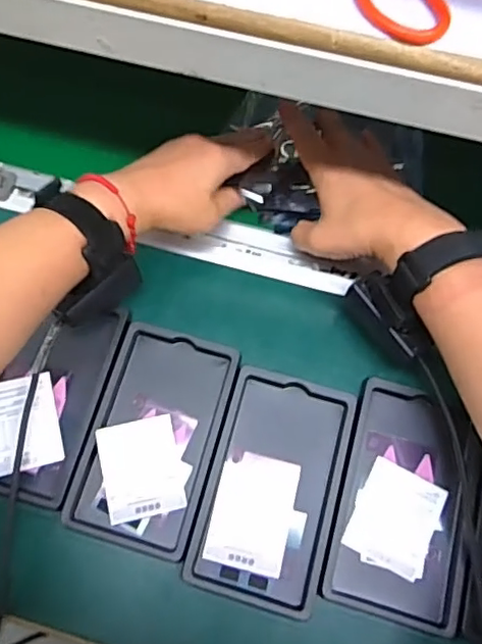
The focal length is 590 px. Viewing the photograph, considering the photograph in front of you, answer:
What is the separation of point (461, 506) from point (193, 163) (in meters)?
0.314

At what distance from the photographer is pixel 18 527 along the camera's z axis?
0.426 metres

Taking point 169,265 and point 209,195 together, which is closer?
point 209,195

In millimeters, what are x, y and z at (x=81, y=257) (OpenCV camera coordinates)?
(-106, -43, 385)

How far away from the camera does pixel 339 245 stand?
443mm

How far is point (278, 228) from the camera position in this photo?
1.714 feet

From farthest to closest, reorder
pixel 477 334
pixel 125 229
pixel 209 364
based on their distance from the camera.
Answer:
1. pixel 209 364
2. pixel 125 229
3. pixel 477 334

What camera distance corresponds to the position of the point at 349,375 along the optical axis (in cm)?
48.1

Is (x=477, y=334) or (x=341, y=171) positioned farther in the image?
(x=341, y=171)

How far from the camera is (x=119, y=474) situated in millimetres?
443

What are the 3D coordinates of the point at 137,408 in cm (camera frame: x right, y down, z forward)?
(-8.1, 6.7, 46.1)

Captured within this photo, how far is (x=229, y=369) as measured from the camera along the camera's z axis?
0.464 metres

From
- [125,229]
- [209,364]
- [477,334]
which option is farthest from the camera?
[209,364]

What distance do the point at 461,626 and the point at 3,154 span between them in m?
0.545

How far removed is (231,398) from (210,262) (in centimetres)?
12.4

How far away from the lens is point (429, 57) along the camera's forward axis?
0.302m

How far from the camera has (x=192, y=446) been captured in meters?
0.450

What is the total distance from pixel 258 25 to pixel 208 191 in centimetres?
15.3

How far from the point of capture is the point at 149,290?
0.497 metres

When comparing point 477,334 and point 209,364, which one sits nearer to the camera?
point 477,334

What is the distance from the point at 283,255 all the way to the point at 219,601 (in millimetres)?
274

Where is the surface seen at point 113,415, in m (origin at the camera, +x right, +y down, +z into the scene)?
(-0.098, 0.071, 0.454)

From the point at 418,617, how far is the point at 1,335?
0.333 m
